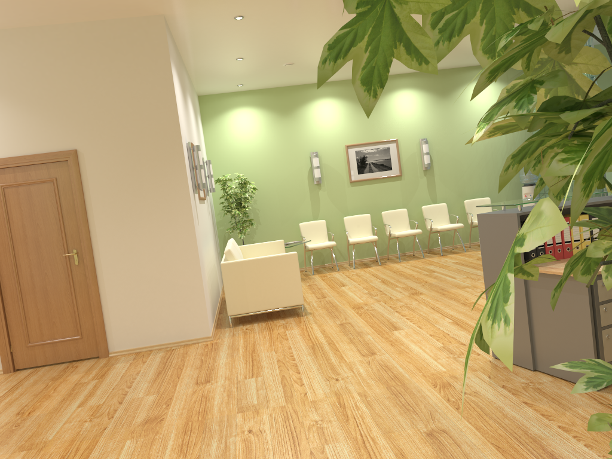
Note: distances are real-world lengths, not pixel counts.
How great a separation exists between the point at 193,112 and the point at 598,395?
6.22 meters

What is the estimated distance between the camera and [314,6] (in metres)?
5.66

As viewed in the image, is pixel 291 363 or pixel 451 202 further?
pixel 451 202

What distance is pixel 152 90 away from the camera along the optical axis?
5.33m

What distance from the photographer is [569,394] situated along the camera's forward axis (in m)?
3.15

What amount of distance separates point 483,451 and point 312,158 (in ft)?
24.1

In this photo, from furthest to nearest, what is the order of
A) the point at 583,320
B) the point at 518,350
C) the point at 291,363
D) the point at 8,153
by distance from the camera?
the point at 8,153, the point at 291,363, the point at 518,350, the point at 583,320

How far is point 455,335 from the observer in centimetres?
460

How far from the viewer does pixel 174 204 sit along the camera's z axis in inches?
213

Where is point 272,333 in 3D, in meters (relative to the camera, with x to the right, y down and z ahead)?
(-0.35, 1.08, 5.48)

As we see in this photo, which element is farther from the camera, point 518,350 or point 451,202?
point 451,202

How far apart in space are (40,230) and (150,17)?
2396 millimetres

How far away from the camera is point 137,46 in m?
5.30

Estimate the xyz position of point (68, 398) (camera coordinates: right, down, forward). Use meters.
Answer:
(-1.92, 1.37, 4.29)

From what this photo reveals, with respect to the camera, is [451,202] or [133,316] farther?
[451,202]

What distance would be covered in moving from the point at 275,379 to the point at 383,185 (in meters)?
6.31

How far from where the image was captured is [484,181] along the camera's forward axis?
10082 millimetres

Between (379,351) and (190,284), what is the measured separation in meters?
2.14

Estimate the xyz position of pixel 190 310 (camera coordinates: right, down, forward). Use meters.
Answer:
(-1.19, 0.84, 5.49)

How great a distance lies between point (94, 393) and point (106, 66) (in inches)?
123

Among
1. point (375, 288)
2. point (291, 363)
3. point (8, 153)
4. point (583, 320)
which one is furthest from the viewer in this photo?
point (375, 288)

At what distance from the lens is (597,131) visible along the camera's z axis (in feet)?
1.01

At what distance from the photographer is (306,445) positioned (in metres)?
2.95
